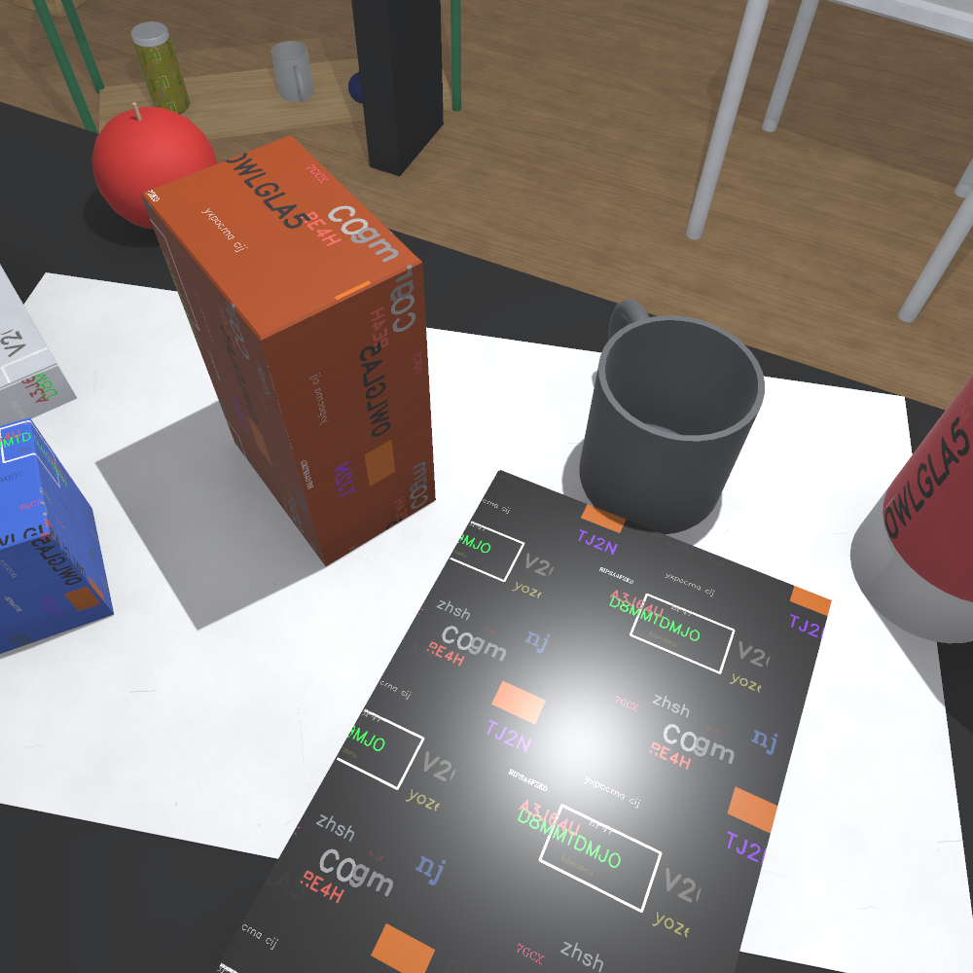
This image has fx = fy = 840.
Query: Please compute the straight-line distance between the box seen at <306, 338> and the mug seen at <673, 397>. I need it in centimetres.
Result: approx 22.0 cm
Query: Measure how far the spot at <856, 636> and the spot at <92, 800> are from each other. I need it in centimetres.
Result: ~34.3 cm
Query: Compare the spot at <19, 247> with the box seen at <306, 338>: which one is closer to the camera?
Result: The box seen at <306, 338>.
Query: Could you estimate how far the mug seen at <673, 397> is from the camera, in centimetres?
Result: The depth is 44.1 cm.
Query: Is the spot at <22, 411> or is the spot at <891, 563> the farther one from the camera?
Result: The spot at <22, 411> is the farther one.
